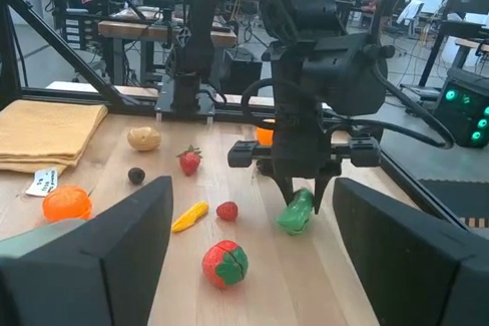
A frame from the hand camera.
The strawberry at 190,156 right of the gripper?
(A) No
(B) Yes
A
distance camera the strawberry at 190,156
(A) 50 centimetres
(B) 134 centimetres
(C) 82 centimetres
A
